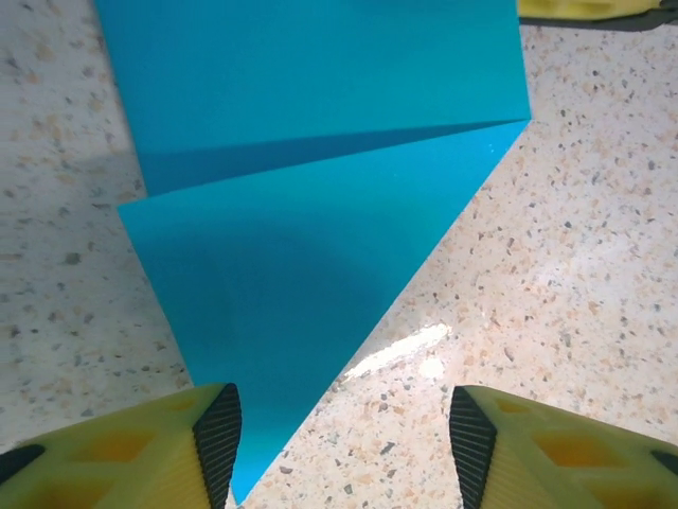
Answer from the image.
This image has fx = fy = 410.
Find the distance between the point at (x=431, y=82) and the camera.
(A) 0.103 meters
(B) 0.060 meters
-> (A) 0.103 meters
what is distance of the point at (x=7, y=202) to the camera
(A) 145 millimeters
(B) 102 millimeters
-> (B) 102 millimeters
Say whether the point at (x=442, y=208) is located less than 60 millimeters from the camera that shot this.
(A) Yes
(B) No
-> (B) No
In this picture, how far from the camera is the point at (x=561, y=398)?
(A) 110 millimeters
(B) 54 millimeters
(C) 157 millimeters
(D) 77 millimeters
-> (C) 157 millimeters
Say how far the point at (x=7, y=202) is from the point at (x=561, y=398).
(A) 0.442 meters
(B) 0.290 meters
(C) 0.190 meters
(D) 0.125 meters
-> (C) 0.190 meters
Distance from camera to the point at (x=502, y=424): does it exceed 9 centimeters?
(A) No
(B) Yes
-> (A) No
